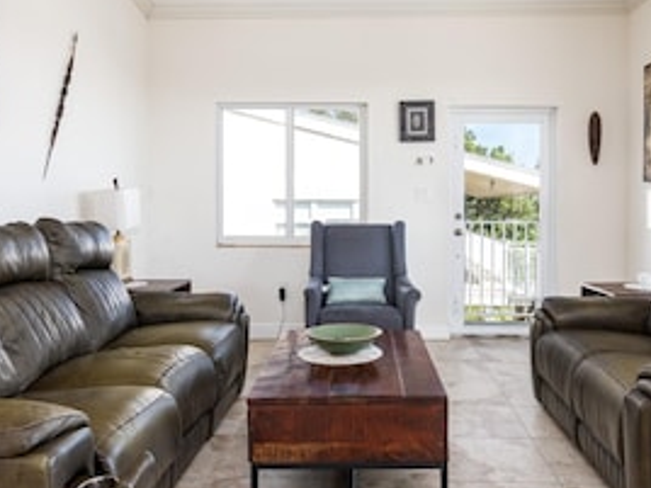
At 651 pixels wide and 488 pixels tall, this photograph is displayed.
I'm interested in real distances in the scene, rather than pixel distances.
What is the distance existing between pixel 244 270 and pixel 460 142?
213 centimetres

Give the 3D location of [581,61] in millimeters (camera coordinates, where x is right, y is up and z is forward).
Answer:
(2149, 1522, 5379)

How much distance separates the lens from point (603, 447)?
256cm

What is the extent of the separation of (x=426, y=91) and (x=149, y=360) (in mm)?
3556

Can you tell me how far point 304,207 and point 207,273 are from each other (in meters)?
0.99

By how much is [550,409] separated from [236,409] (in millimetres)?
1697

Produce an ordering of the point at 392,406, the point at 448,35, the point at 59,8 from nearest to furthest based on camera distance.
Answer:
1. the point at 392,406
2. the point at 59,8
3. the point at 448,35

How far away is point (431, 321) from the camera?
562 cm

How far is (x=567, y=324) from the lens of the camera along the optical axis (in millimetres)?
3475

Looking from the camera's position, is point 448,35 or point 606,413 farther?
point 448,35

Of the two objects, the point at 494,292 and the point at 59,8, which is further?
the point at 494,292

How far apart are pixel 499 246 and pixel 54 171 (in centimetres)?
351

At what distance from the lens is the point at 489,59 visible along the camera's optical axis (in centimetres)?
544

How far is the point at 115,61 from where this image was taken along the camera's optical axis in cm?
499

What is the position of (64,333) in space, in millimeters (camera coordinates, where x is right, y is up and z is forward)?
(-1127, -386, 3036)

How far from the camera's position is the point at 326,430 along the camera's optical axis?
2.33 metres

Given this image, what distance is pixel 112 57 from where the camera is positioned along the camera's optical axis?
195 inches

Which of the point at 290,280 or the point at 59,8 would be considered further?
the point at 290,280

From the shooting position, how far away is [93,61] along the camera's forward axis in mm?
4626

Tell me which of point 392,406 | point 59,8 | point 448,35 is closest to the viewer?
point 392,406

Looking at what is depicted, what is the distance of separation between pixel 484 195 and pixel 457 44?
1281 millimetres

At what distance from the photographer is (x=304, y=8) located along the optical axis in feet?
18.0

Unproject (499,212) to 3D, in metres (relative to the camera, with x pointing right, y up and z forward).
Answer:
(1.51, 0.28, 5.64)
